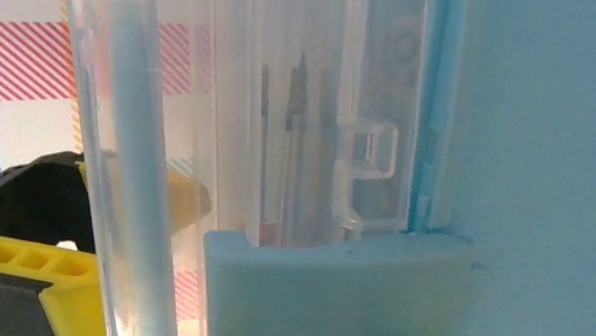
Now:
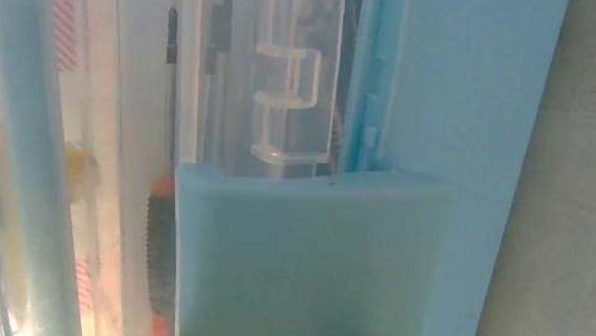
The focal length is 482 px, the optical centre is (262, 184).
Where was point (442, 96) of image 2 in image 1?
[537, 160]
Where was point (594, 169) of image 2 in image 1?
out of view
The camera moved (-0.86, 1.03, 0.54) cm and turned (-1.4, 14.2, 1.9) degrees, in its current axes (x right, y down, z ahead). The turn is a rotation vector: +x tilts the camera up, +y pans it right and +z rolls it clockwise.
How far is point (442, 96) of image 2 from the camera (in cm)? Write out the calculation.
Match in image 1: (537, 160)
Lens distortion: small
Without the rotation = (537, 160) rotated by (1.4, -14.2, -1.9) degrees = (395, 145)
Disparity in y = 145 - 96 = 49 px
Pixels from centre = 145 - 184 = -39 px
Depth = (focal length · move down - pixels from centre · move ahead) / disparity = (482 · 1.03 - (-39) · 0.54) / 49 = (496.46 - (-21.06)) / 49 = 517.52 / 49 = 10.6 cm
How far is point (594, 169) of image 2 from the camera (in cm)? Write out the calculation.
Match in image 1: out of view, so can't triangulate
Estimated depth ≈ 13.1 cm
